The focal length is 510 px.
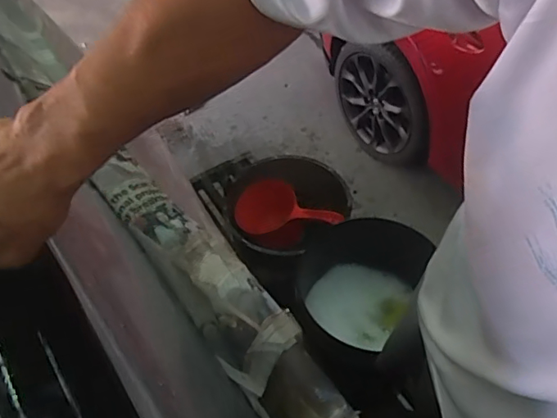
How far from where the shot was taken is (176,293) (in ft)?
1.815

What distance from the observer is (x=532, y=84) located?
10.00 inches

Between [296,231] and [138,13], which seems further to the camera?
[296,231]

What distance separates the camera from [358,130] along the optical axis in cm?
253.2

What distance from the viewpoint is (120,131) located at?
1.081ft

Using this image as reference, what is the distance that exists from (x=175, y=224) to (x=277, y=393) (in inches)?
8.53

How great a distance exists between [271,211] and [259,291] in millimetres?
695

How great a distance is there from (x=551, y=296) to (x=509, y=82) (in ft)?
0.445

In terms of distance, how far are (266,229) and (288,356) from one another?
2.448ft

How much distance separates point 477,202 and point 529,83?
13.0cm

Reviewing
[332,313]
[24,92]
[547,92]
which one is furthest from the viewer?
[332,313]

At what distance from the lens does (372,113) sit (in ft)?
7.870

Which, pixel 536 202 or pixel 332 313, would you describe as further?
pixel 332 313

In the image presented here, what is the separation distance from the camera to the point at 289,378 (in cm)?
49.7

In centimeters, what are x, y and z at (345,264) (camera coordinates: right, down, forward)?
(15.0, 12.5, 114.7)

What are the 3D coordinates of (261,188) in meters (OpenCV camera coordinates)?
(-0.040, -0.049, 1.210)

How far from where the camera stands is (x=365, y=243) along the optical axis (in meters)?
1.083

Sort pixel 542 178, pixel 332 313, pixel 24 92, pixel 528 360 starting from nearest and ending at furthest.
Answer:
pixel 542 178 → pixel 528 360 → pixel 24 92 → pixel 332 313

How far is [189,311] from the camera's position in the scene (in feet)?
1.784

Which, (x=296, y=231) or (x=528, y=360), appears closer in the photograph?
(x=528, y=360)

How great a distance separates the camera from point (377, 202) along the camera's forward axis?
2.276 metres

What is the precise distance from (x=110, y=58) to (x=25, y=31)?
66.0 centimetres

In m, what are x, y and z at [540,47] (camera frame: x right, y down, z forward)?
(0.123, -0.076, 0.239)
